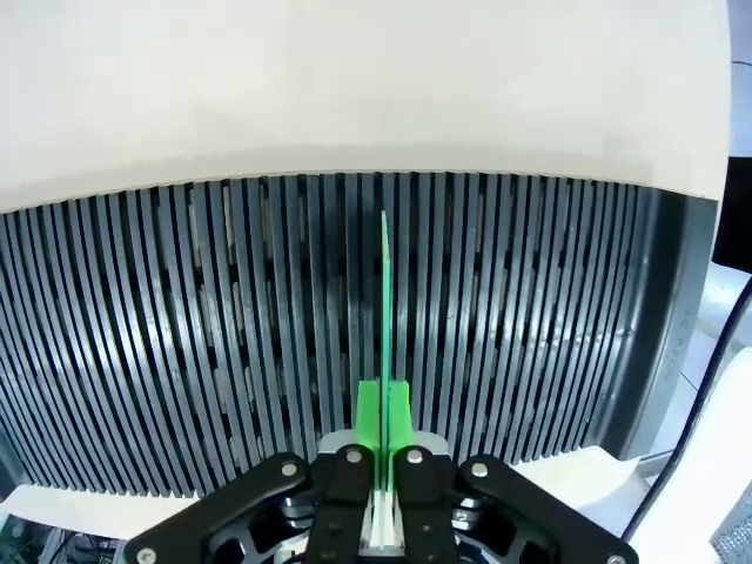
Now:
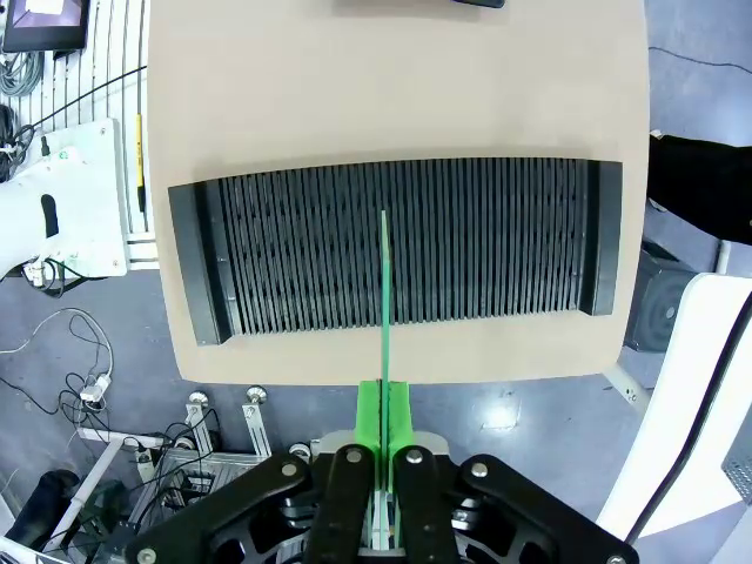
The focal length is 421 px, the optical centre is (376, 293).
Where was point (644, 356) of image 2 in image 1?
hidden
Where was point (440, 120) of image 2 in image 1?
[362, 83]
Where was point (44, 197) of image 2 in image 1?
out of view
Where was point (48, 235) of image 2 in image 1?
out of view
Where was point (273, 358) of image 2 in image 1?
[92, 512]
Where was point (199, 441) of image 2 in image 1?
hidden
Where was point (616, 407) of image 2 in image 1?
hidden
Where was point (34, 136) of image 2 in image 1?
out of view
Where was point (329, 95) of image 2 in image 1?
[123, 38]
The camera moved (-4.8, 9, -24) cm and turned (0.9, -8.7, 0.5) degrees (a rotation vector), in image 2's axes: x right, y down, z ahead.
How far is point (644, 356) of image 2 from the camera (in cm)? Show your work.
Same point in image 1: hidden, so can't triangulate
Depth ≈ 145.6 cm
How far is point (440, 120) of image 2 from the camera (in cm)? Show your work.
Same point in image 1: (362, 83)
Lens distortion: too large to triangulate
Depth ≈ 41.6 cm
